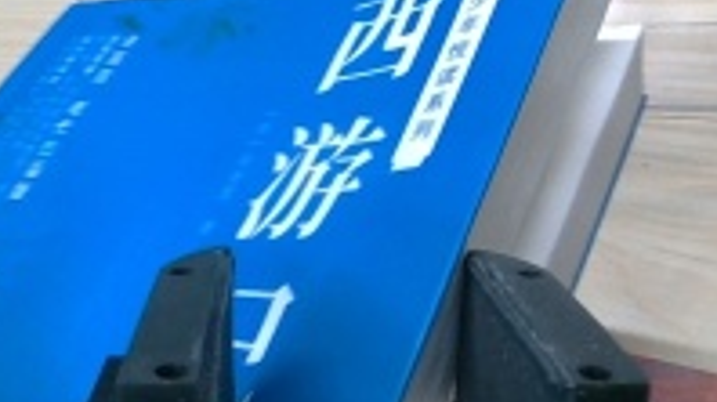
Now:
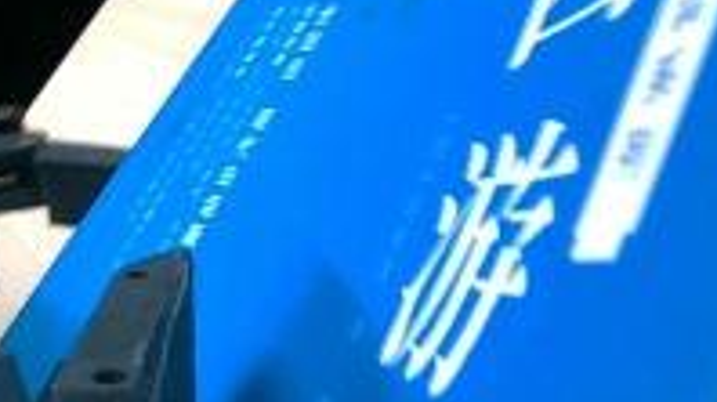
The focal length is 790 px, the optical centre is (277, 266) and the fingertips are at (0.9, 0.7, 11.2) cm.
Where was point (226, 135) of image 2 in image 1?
[44, 121]
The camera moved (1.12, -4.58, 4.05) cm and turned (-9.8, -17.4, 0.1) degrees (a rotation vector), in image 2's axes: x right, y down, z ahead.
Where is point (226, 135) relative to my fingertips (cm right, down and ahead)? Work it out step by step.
Same point in image 1: (44, 121)
Lens distortion: small
Without the rotation = (44, 121) rotated by (9.8, 17.4, -0.1) degrees = (286, -16)
Disparity in y = -16 − 135 = -151 px
Pixels from centre = -16 − 266 = -282 px
Depth = (focal length × move down − pixels from centre × move ahead) ÷ disparity = (790 × (-4.58) − (-282) × 4.05) ÷ (-151) = (-3618.2 − (-1142.1)) ÷ (-151) = -2476.1 ÷ (-151) = 16.4 cm
Right of the camera = (x − centre x) × depth ÷ focal length = (226 − 277) × 16.4 ÷ 790 = -1.1 cm
Down from the camera = (y − centre y) × depth ÷ focal length = (135 − 266) × 16.4 ÷ 790 = -2.7 cm
From the fingertips = (right, down, depth) − fingertips = (-1.1, -2.7, 16.4) − (0.9, 0.7, 11.2) = (-2.0, -3.4, 5.2) cm
Is that point where the fingertips would close? no
